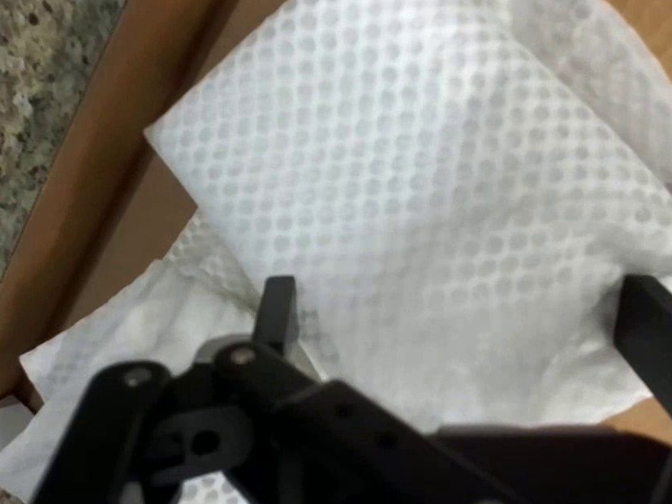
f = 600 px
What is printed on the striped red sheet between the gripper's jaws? The sheet there is white with a dimpled texture, not red and striped.
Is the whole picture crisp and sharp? No, parts of it look soft or blurred, including some of the gripper and the white material.
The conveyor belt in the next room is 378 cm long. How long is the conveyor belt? 378 cm
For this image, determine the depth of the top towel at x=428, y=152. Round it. 16 centimetres
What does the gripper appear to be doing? It seems to be picking up or placing a folded, dimpled white sheet in a cardboard box.
